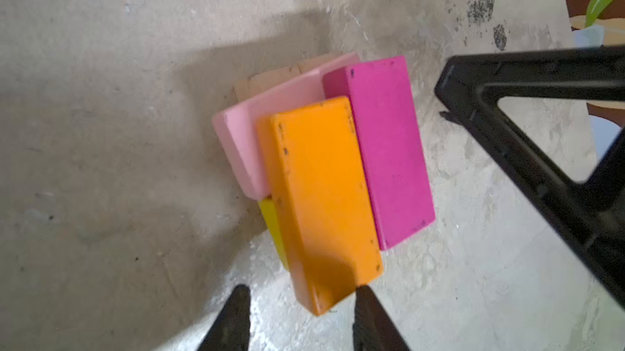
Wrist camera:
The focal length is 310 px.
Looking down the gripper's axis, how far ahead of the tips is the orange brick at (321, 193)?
~1.4 cm
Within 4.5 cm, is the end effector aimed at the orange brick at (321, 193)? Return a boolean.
true
